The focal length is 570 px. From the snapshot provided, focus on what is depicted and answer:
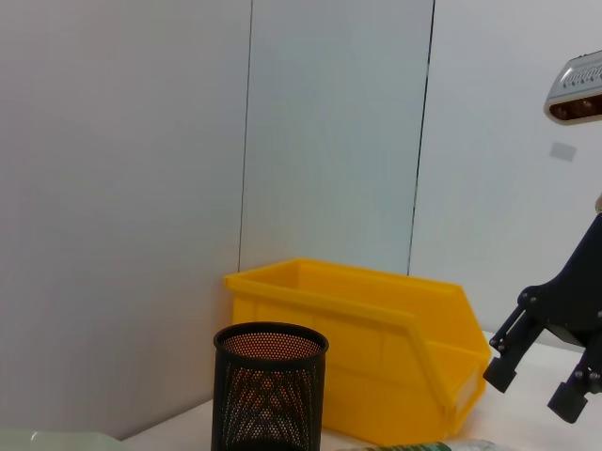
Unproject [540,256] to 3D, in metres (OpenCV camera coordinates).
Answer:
(0.340, 0.040, 0.799)

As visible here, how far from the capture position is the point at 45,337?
0.400 metres

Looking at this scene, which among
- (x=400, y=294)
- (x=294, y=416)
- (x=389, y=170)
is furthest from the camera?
(x=389, y=170)

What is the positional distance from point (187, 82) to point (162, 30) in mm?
46

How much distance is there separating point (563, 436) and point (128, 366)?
0.388 meters

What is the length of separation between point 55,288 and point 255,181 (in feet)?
0.753

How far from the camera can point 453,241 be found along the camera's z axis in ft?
2.830

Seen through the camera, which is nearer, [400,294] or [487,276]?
[400,294]

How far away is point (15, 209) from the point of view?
0.371 m

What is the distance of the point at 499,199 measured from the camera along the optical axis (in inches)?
32.35

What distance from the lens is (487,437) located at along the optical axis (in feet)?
1.680

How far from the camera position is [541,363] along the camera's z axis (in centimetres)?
71.7

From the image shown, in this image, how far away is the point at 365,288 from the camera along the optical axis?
601 mm

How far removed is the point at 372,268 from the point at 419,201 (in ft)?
0.480

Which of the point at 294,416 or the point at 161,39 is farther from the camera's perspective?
the point at 161,39

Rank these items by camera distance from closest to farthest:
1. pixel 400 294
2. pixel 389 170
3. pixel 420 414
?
1. pixel 420 414
2. pixel 400 294
3. pixel 389 170

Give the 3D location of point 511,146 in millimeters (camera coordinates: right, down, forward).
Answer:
(302, -114, 805)

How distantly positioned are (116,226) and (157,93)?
0.110 m

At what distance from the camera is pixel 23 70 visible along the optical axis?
36.3 centimetres

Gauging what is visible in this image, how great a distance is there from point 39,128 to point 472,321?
409 mm

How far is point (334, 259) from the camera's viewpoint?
2.363 feet

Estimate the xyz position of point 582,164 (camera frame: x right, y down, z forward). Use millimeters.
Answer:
(379, -83, 760)

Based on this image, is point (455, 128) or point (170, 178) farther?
point (455, 128)
